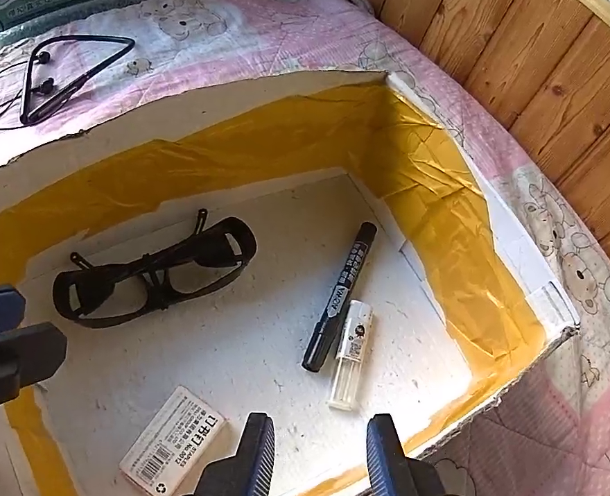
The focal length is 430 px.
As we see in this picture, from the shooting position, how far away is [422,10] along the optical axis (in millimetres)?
523

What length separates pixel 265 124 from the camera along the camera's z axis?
29.3 centimetres

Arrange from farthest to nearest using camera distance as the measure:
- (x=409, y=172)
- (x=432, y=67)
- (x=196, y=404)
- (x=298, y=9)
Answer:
1. (x=298, y=9)
2. (x=432, y=67)
3. (x=409, y=172)
4. (x=196, y=404)

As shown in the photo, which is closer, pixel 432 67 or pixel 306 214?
pixel 306 214

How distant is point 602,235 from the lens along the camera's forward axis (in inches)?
16.83

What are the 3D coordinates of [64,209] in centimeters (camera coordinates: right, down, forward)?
(-15.8, -3.1, 25.0)

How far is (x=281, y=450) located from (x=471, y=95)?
0.497 meters

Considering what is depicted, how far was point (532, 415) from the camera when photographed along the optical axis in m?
0.300

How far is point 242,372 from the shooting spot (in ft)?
0.905

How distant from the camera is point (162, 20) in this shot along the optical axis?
484mm

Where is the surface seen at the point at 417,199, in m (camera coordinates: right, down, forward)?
(0.084, -0.038, 0.313)

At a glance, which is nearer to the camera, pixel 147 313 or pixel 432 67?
pixel 147 313

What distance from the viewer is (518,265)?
0.243 m

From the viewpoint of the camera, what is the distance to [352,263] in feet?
1.056

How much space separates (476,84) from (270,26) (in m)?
0.279

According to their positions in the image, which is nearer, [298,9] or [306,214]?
[306,214]

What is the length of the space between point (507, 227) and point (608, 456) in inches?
10.30

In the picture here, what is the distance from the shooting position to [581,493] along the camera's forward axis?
0.878 feet

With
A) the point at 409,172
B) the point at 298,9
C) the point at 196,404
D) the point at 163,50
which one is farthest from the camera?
the point at 298,9

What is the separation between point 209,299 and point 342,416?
0.409ft

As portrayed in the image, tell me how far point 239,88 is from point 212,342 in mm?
169

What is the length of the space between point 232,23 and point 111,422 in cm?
48.5

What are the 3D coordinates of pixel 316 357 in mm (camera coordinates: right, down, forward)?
(8, 74, 281)
